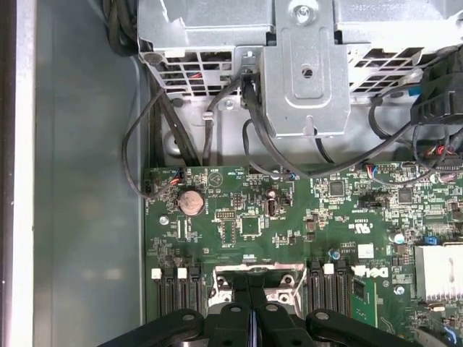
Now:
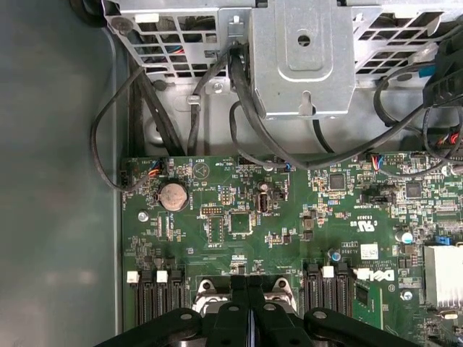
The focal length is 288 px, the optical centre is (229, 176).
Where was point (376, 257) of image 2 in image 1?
[372, 256]
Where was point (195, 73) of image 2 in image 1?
[210, 92]
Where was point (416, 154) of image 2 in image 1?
[407, 164]
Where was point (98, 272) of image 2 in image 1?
[128, 269]
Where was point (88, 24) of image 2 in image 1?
[120, 55]
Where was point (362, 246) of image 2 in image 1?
[359, 246]
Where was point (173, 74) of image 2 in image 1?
[190, 94]
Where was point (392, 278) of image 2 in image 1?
[386, 275]
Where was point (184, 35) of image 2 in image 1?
[204, 65]
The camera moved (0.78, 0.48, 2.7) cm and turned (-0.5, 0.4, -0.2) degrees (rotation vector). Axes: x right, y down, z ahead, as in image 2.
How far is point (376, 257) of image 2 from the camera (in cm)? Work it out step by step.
Same point in image 1: (372, 256)
Lens distortion: small
Without the rotation = (372, 256) rotated by (0.5, -0.4, 0.2) degrees = (369, 254)
Shift in x = 369 - 376 = -7 px, too small to triangulate
Depth ≈ 21.3 cm
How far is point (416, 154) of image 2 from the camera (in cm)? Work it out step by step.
Same point in image 1: (407, 164)
Lens distortion: small
Without the rotation = (407, 164) rotated by (0.5, -0.4, 0.2) degrees = (404, 162)
Shift in x = 404 - 416 = -12 px
Pixels from centre = 404 - 229 = 175 px
Depth = (focal length × move right - pixels from centre × move ahead) / shift = (288 × 0.78 - 175 × 2.7) / (-12) = (224.64 - 472.5) / (-12) = -247.86 / (-12) = 20.7 cm
